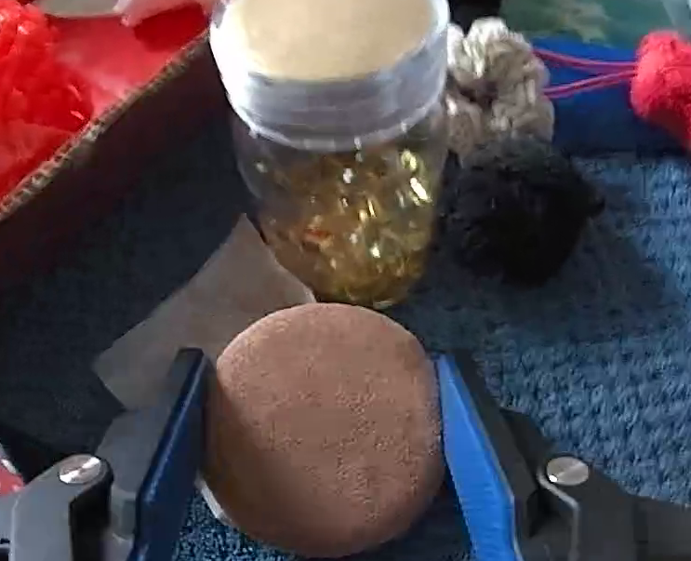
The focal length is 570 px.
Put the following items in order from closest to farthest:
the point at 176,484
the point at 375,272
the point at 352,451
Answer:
the point at 176,484, the point at 352,451, the point at 375,272

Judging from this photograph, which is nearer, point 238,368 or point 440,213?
point 238,368

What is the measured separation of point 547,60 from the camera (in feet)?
0.545

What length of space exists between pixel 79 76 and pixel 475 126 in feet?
0.474

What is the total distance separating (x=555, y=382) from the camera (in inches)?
5.30

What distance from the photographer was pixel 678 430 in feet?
0.412

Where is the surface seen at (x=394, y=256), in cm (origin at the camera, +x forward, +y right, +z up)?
(12.9, 1.1, 0.5)

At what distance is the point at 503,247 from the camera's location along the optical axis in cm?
13.2

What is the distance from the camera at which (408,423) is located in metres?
0.113

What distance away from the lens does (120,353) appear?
5.38 inches

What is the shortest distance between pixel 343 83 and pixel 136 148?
0.264 feet

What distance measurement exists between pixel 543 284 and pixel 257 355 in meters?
0.078

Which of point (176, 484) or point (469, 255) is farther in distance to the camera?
point (469, 255)

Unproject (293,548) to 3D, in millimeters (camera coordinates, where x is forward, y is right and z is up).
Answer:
(107, -10, -55)

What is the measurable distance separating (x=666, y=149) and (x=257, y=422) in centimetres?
15.3

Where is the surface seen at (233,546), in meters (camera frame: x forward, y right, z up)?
(0.119, -0.025, -0.061)

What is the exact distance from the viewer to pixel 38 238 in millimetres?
129

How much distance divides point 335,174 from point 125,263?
0.269 feet

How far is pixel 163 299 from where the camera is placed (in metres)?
0.148

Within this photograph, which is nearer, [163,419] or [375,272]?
[163,419]

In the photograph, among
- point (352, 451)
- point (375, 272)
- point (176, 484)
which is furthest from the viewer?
point (375, 272)

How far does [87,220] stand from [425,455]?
0.107 metres

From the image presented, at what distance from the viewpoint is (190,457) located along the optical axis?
3.91 inches
